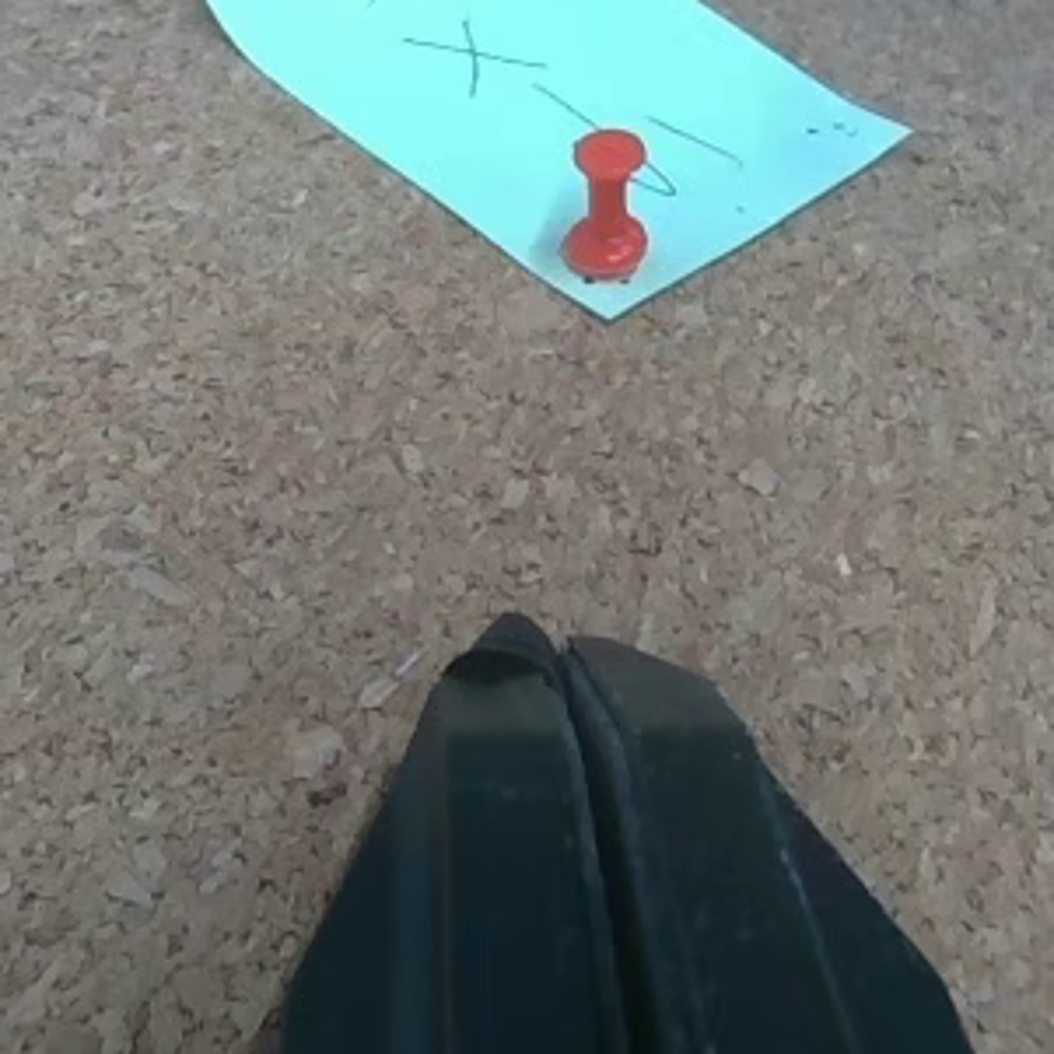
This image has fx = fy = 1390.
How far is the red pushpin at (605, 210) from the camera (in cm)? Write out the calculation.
Physical size: about 1.5 cm
Edge pixels: (605, 127), (605, 281)
Apparent size = 281 - 127 = 154 px
Distance from the camera = focal length * physical size / apparent size = 1390 * 1.5 / 154 = 13.5 cm
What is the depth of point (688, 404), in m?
0.129
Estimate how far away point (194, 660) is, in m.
0.107
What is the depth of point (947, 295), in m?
0.142
